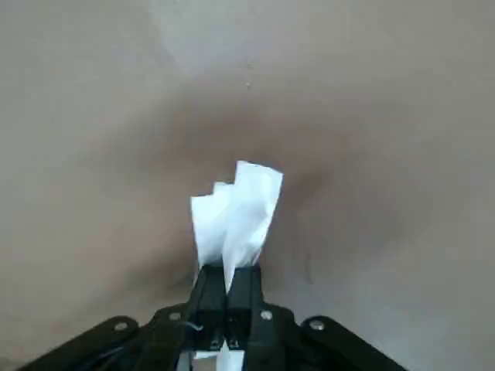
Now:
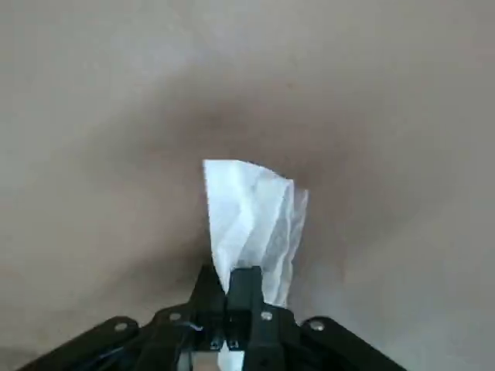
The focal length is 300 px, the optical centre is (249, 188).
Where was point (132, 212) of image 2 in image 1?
[98, 220]
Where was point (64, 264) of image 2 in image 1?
[32, 272]
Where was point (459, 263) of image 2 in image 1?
[434, 272]
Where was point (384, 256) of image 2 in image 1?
[355, 265]
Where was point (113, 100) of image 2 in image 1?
[74, 109]
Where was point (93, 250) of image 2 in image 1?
[61, 257]
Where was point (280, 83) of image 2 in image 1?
[239, 92]
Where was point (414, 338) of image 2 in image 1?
[391, 349]
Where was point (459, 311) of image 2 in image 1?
[437, 321]
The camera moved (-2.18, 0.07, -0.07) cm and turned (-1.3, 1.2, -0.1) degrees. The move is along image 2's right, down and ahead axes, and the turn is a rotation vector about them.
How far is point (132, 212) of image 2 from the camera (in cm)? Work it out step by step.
In image 1: (98, 220)
Lens distortion: small
With the camera's turn undone = (98, 220) rotated by (1.3, -1.2, 0.1) degrees = (90, 213)
Shift in x = 90 - 132 = -42 px
Pixels from centre = 90 - 249 = -159 px
Depth = (focal length * move right - pixels from centre * move ahead) / shift = (300 * (-2.18) - (-159) * (-0.07)) / (-42) = (-654 - 11.13) / (-42) = -665.13 / (-42) = 15.8 cm
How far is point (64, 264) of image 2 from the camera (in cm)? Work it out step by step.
In image 1: (32, 272)
Lens distortion: small
With the camera's turn undone = (32, 272) rotated by (1.3, -1.2, 0.1) degrees = (24, 266)
Shift in x = 24 - 64 = -40 px
Pixels from centre = 24 - 249 = -225 px
Depth = (focal length * move right - pixels from centre * move ahead) / shift = (300 * (-2.18) - (-225) * (-0.07)) / (-40) = (-654 - 15.75) / (-40) = -669.75 / (-40) = 16.7 cm
